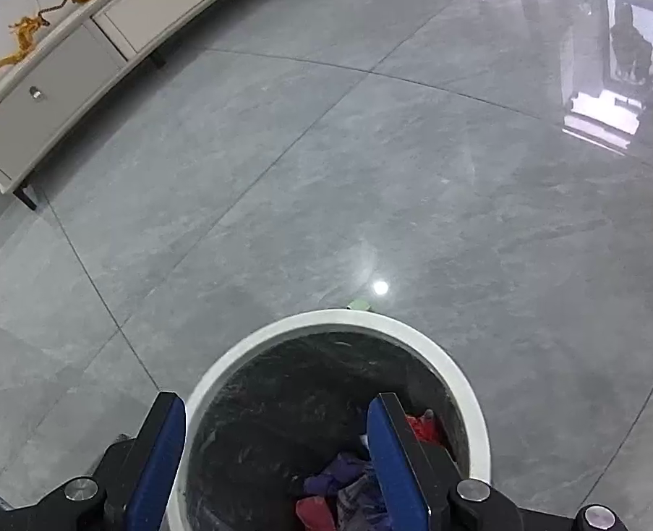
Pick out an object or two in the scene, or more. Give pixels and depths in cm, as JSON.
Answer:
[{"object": "grey tiled floor", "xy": [338, 158], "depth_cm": 83.7}, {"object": "white-rimmed bin", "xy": [472, 426], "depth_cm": 25.6}]

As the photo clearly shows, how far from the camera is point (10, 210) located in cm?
145.1

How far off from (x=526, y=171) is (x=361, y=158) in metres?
0.302

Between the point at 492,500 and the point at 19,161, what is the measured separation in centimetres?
162.0

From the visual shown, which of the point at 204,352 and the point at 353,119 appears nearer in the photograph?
the point at 204,352

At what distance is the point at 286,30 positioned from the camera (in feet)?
4.190

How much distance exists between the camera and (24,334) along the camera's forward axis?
95.3cm

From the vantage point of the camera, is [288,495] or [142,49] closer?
[288,495]

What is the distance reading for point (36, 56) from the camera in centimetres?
111.1

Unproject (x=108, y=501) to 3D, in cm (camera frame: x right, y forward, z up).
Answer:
(-4.0, 6.8, -4.5)

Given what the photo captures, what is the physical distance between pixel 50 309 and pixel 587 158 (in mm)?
1196

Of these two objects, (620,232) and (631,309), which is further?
(620,232)

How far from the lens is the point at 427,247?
0.658 meters

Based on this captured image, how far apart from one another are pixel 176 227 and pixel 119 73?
84.0 centimetres

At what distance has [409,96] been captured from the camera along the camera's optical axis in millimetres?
866

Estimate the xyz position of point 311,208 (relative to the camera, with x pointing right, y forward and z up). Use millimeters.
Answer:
(-26, 792, 101)

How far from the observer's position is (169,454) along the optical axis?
94 mm

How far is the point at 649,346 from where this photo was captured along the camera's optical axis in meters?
0.453
